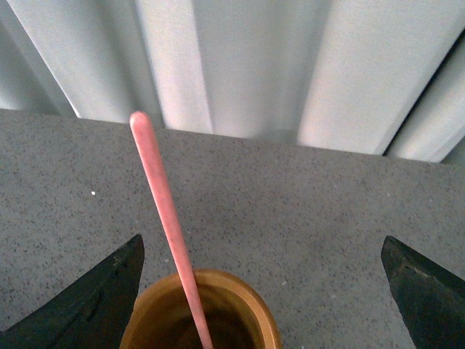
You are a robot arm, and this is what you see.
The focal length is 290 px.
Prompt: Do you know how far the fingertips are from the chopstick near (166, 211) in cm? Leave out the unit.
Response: 4.6

